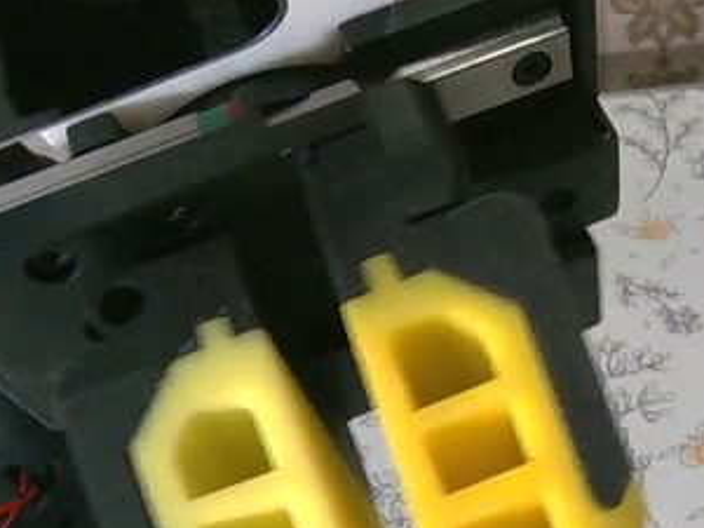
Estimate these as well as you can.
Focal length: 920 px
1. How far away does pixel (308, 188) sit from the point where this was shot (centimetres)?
11.8
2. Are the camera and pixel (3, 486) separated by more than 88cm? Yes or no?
No.
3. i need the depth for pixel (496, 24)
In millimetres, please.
131
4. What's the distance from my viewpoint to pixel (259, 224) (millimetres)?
126
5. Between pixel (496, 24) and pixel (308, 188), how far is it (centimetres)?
3.8
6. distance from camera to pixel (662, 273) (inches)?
16.9
